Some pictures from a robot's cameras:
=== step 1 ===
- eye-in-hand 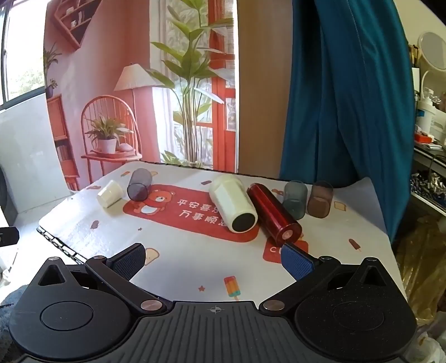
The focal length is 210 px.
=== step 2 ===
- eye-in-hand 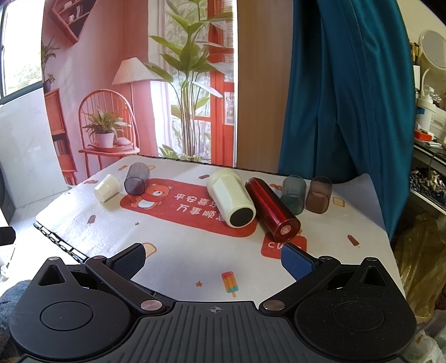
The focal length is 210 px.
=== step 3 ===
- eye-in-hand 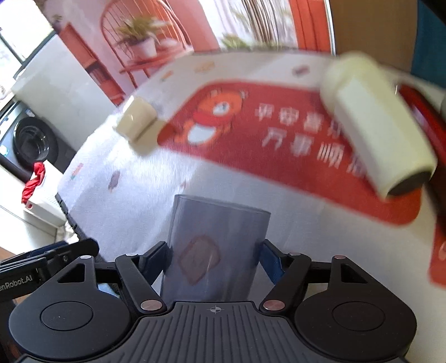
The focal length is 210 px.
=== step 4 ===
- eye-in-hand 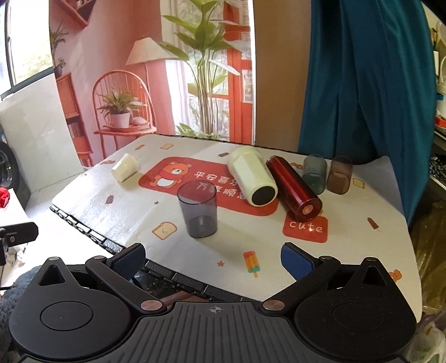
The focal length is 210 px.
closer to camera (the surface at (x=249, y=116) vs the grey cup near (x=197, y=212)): grey cup near (x=197, y=212)
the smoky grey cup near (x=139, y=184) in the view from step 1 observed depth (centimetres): 57.1
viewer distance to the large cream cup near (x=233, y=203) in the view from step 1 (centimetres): 44.6
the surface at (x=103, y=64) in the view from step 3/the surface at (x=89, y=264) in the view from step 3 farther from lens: surface at (x=103, y=64) in the view from step 3
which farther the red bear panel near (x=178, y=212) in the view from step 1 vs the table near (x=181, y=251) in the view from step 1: red bear panel
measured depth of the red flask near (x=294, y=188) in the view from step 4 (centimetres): 41.1
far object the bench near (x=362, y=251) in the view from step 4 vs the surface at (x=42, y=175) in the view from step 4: surface at (x=42, y=175) in the view from step 4
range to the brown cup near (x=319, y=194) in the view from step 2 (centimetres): 46.3
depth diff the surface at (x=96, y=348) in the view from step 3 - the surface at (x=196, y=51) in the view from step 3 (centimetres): -62.2
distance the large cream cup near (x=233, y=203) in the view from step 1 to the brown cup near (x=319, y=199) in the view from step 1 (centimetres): 22.3
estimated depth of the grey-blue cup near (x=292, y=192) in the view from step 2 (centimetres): 47.1
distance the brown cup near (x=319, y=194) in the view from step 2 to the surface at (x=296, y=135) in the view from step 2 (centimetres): 21.6
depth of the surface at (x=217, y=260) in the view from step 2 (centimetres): 38.4
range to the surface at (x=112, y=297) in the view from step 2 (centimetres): 5.8
